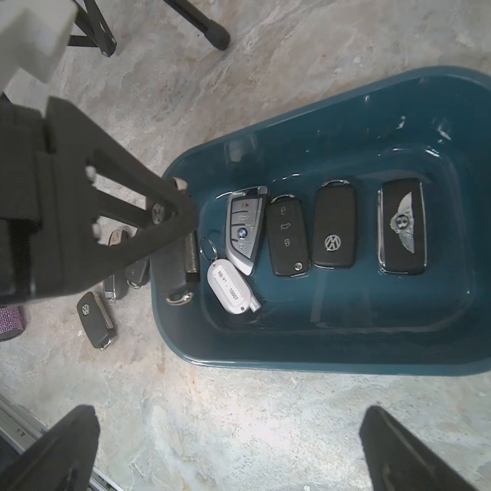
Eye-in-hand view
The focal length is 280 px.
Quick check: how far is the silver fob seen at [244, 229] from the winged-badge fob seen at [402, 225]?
Roughly 5.0 inches.
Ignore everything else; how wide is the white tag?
Roughly 1.2 inches.
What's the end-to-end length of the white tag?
Roughly 2.1 inches.
